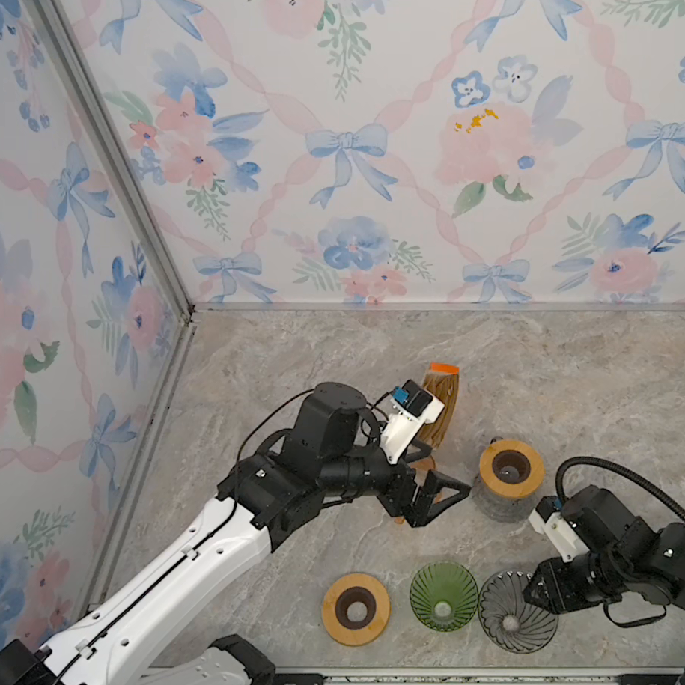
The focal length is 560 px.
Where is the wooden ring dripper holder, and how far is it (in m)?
(525, 487), 0.854 m
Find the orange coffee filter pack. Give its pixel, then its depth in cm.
(442, 381), 101.0 cm
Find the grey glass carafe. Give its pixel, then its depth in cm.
(500, 507), 89.7 cm
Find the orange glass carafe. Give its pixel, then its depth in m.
(423, 470), 0.641 m
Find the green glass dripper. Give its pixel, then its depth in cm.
(444, 597), 83.2 cm
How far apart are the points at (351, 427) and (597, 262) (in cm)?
82.0
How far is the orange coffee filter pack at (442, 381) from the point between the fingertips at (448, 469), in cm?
30.8
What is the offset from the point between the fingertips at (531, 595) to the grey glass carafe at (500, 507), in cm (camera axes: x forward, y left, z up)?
9.8, 3.1, 10.0
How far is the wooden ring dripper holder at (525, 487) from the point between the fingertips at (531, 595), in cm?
15.2
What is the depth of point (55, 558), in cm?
83.5
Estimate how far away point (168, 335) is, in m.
1.231
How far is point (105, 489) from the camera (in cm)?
98.6
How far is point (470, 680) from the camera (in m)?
0.789
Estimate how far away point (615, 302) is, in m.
1.295
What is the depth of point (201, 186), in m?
1.053
